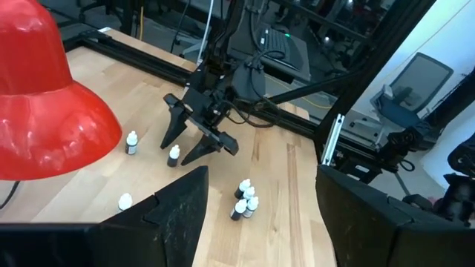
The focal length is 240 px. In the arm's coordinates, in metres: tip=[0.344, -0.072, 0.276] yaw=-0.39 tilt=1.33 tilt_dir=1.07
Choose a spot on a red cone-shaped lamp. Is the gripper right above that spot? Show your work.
Red cone-shaped lamp: pixel (60, 127)
Spot straight below the gripper: below the image
Error right in the image ~ -0.138 m
Error up in the image ~ 0.092 m
Image right, in the arm's axes = (cos(yaw), sin(yaw)) = (cos(-0.39), sin(-0.39)) = (0.925, -0.380)
Image up, in the arm's axes = (-sin(yaw), cos(yaw)) = (0.380, 0.925)
Move = error right * image right + error up * image up = -0.138 * (0.925, -0.380) + 0.092 * (0.380, 0.925) = (-0.093, 0.138) m
New position = tip + move = (0.344, -0.072) + (-0.093, 0.138) = (0.251, 0.066) m
Length of the move = sqrt((-0.093)**2 + 0.138**2) = 0.166 m
Lined up (within 0.02 m)? 0.166 >= 0.02, so no
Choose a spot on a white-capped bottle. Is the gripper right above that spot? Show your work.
White-capped bottle: pixel (132, 138)
Spot straight below the gripper: below the image
Error right in the image ~ -0.121 m
Error up in the image ~ 0.267 m
Image right, in the arm's axes = (cos(yaw), sin(yaw)) = (cos(-0.39), sin(-0.39)) = (0.925, -0.380)
Image up, in the arm's axes = (-sin(yaw), cos(yaw)) = (0.380, 0.925)
Move = error right * image right + error up * image up = -0.121 * (0.925, -0.380) + 0.267 * (0.380, 0.925) = (-0.010, 0.293) m
New position = tip + move = (0.344, -0.072) + (-0.010, 0.293) = (0.334, 0.221) m
Length of the move = sqrt((-0.010)**2 + 0.293**2) = 0.293 m
Lined up (within 0.02 m)? 0.293 >= 0.02, so no
